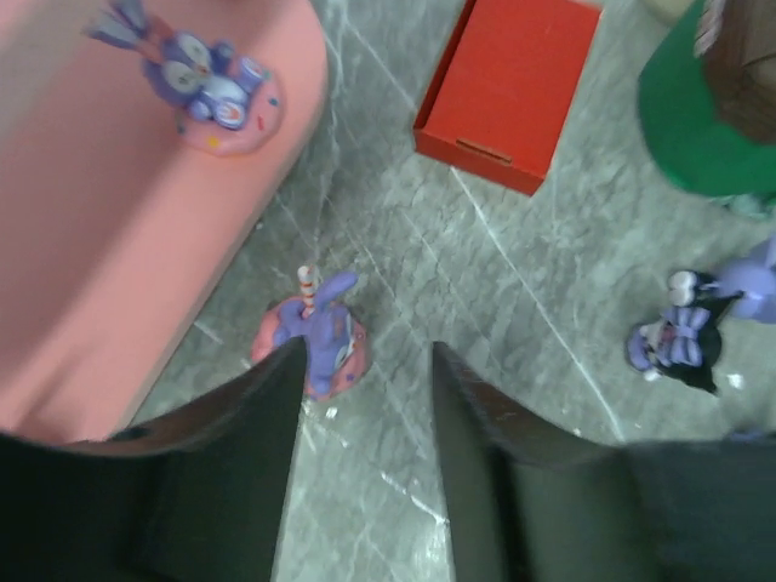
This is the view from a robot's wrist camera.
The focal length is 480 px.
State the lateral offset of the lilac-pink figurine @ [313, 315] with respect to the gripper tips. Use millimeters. Looks like 32 mm left.
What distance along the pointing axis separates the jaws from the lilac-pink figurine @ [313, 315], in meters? 0.063 m.
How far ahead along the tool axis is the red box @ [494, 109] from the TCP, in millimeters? 187 mm from the fingertips.
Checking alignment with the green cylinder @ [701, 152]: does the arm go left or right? Right, I think.
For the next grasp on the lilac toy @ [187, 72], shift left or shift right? Left for the lilac toy @ [187, 72].
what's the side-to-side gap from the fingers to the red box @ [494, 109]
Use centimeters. About 6.9 cm right.
